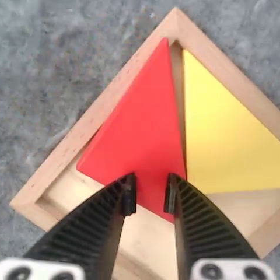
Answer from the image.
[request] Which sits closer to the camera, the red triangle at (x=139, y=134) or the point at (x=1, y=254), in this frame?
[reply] That would be the red triangle at (x=139, y=134).
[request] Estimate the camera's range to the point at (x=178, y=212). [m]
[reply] Maybe 0.102 m.
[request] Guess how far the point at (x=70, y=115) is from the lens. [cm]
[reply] Roughly 12.4 cm.
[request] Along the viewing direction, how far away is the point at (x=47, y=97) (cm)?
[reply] I'd say 12.2 cm.
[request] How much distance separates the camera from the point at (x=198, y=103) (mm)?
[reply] Looks like 118 mm.
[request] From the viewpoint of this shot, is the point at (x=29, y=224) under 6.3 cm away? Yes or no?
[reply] no
